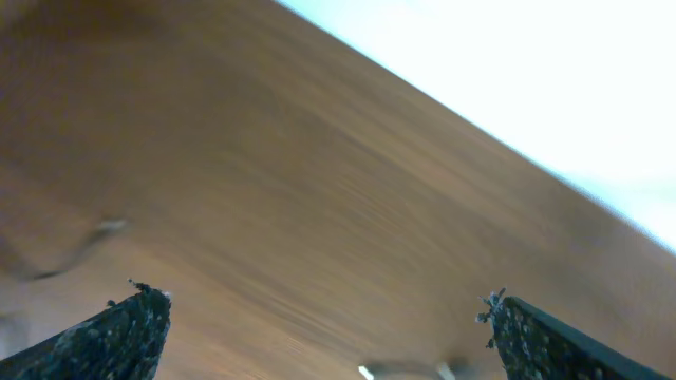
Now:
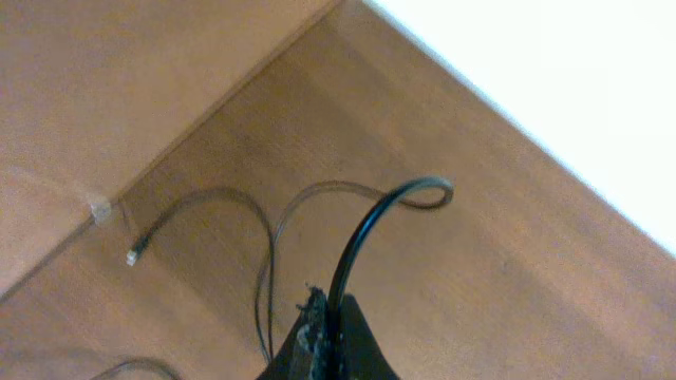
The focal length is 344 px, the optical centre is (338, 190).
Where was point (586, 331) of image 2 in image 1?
[397, 167]
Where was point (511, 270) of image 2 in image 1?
[332, 128]
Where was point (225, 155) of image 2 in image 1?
[59, 50]
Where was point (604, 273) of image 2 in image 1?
[408, 127]
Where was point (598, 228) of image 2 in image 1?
[401, 96]
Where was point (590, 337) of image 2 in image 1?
[400, 171]
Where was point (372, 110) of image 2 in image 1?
[202, 15]
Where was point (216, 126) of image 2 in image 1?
[47, 26]
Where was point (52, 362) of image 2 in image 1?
out of view
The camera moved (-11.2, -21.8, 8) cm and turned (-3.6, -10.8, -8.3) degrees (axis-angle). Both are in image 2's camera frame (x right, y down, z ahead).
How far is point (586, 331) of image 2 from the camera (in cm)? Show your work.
In image 1: (397, 167)
Lens distortion: small
Corrected for the turn = (397, 167) rotated by (3.6, 10.8, 8.3) degrees = (472, 158)
Parallax in y = 158 − 331 = -173 px
Pixels from centre = 158 − 190 = -32 px
Depth = (focal length × move down − pixels from centre × move ahead) ÷ parallax = (344 × (-21.8) − (-32) × 8) ÷ (-173) = (-7499.2 − (-256)) ÷ (-173) = -7243.2 ÷ (-173) = 41.9 cm
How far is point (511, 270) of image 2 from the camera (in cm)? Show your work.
In image 1: (332, 128)
Lens distortion: small
Corrected for the turn = (332, 128) rotated by (3.6, 10.8, 8.3) degrees = (409, 109)
Parallax in y = 109 − 270 = -161 px
Pixels from centre = 109 − 190 = -81 px
Depth = (focal length × move down − pixels from centre × move ahead) ÷ parallax = (344 × (-21.8) − (-81) × 8) ÷ (-161) = (-7499.2 − (-648)) ÷ (-161) = -6851.2 ÷ (-161) = 42.6 cm
